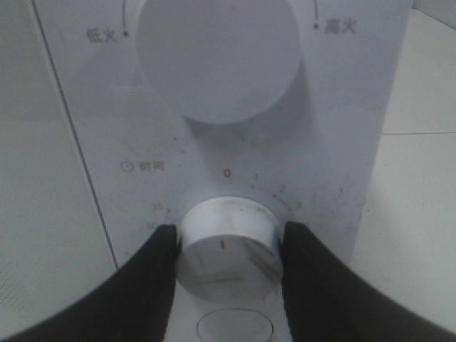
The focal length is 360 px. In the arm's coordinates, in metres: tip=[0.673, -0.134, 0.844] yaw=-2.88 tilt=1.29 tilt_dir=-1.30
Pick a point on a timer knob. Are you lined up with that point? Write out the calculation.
Timer knob: at (226, 256)
Going straight down, the gripper lands at: (228, 249)
Error right in the picture ≈ 0.000 m
Error up in the picture ≈ -0.008 m
Picture right, in the arm's axes = (cos(yaw), sin(yaw)) = (cos(-2.88), sin(-2.88)) = (-0.966, -0.259)
Picture up, in the arm's axes = (-sin(yaw), cos(yaw)) = (0.259, -0.966)
Move = error right × picture right + error up × picture up = 0.000 × (-0.966, -0.259) + (-0.008) × (0.259, -0.966) = (-0.002, 0.008) m
Goal = tip + move = (0.673, -0.134) + (-0.002, 0.008) = (0.671, -0.126) m
Distance to move = √((-0.002)² + 0.008²) = 0.008 m
Lined up (within 0.02 m)? 0.008 < 0.02, so yes
